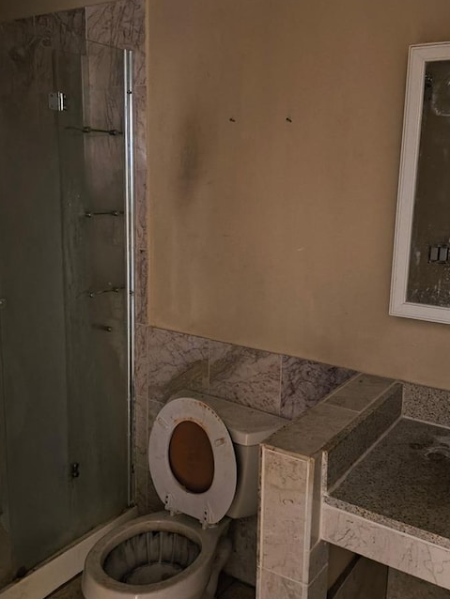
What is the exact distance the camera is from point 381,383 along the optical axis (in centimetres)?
167

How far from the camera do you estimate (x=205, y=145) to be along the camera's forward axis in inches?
78.7

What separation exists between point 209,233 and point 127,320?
0.55 metres

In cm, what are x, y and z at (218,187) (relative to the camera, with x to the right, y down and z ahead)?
(-2, -38, 199)

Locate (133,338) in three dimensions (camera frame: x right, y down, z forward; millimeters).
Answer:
(-362, 154, 2349)

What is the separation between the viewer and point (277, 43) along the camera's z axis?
1.78 metres

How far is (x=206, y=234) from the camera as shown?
80.9 inches

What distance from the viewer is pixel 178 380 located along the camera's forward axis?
222cm

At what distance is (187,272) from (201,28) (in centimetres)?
83

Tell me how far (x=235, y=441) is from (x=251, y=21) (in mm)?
1324

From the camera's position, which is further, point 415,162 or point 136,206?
point 136,206

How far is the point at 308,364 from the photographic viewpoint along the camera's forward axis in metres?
1.88

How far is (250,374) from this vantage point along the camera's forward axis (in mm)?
2015

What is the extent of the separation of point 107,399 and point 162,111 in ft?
3.72

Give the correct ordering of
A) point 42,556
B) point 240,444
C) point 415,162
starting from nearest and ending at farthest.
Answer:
point 415,162
point 240,444
point 42,556

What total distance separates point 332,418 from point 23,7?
214 centimetres

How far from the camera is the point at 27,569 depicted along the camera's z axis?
210 centimetres

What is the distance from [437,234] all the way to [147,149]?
3.66 feet

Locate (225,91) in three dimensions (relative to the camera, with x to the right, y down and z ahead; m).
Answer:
(0.00, -0.69, 1.91)

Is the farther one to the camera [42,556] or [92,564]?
[42,556]

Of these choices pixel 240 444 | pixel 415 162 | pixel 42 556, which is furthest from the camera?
pixel 42 556

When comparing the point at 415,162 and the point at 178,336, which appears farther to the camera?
the point at 178,336

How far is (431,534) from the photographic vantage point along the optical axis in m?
1.14
